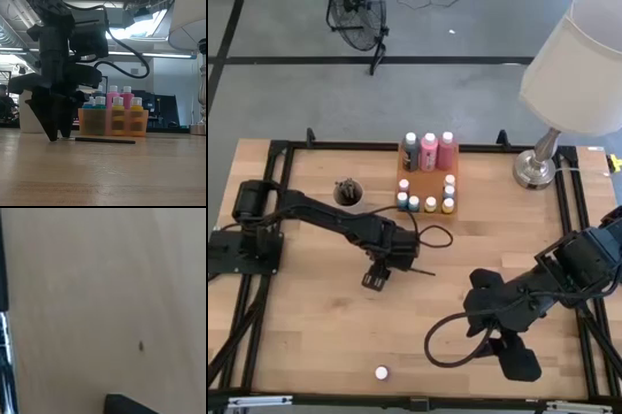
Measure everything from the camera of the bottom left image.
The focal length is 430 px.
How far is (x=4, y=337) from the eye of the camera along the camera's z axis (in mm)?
96

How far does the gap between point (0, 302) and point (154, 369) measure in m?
0.040

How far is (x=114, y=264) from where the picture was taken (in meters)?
0.100

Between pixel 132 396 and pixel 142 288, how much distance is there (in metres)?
0.026

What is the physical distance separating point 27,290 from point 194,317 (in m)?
0.039

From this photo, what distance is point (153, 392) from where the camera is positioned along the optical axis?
10.8 cm

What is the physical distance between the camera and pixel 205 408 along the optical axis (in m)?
0.111

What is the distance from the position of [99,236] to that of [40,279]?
16 millimetres

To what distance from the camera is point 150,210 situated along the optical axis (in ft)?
0.330

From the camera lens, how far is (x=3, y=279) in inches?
3.67

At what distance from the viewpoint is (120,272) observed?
3.98 inches

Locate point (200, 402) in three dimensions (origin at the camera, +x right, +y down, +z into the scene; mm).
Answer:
(22, 22, 111)

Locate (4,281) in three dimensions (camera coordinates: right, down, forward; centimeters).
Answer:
(-2.1, -0.7, 9.3)

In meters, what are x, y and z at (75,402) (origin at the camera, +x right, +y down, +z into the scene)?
(-0.007, 0.022, 0.103)

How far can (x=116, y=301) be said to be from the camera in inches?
4.01

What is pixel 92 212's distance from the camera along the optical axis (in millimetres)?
98

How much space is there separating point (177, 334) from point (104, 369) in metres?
0.018

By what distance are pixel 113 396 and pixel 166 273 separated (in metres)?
0.031
